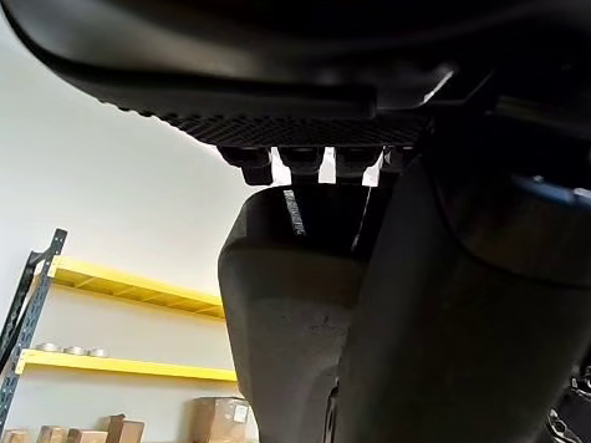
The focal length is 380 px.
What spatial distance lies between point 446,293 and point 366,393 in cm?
3.1

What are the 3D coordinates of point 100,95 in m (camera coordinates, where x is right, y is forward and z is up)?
(-0.032, 0.064, 0.021)

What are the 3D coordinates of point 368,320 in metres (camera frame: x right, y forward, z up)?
(0.014, 0.074, -0.020)

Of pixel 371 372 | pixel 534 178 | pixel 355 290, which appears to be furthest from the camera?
pixel 355 290

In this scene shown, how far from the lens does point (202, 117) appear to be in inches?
2.75

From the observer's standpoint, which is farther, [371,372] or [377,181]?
[377,181]

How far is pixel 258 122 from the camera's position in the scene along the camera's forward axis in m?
0.072

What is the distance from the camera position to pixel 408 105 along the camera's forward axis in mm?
57

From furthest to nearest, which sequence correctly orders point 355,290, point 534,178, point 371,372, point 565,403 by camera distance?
point 565,403, point 355,290, point 371,372, point 534,178

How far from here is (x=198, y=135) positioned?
79 mm

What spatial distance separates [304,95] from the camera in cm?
5.8

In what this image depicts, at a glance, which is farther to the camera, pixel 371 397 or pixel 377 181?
pixel 377 181

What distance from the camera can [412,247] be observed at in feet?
0.200

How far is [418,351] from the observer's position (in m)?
0.064

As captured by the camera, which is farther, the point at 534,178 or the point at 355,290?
the point at 355,290

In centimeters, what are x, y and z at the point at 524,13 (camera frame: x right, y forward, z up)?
(2.9, 4.5, 2.6)

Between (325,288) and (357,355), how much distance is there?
0.039m

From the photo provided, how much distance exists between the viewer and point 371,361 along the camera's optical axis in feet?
0.239

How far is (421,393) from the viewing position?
6.7 centimetres

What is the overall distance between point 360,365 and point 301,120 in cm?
5.0

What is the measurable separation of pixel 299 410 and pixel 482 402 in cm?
8.2

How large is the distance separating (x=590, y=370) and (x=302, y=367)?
16.0 centimetres

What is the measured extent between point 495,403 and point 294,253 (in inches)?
2.68
